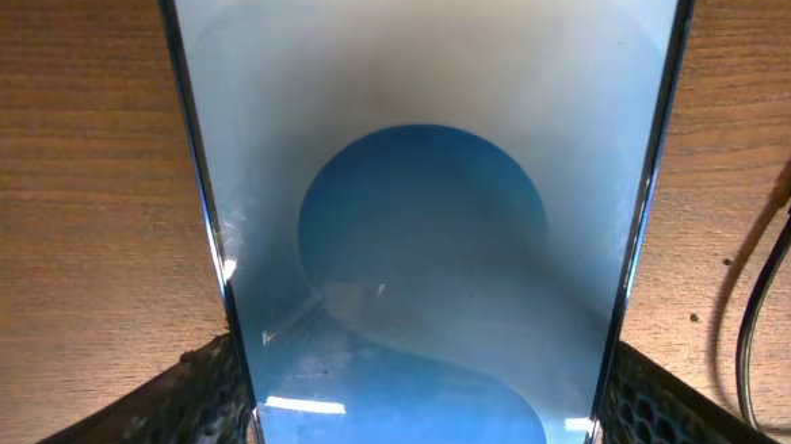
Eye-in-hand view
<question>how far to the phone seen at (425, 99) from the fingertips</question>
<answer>Around 57 mm, I'd say.</answer>
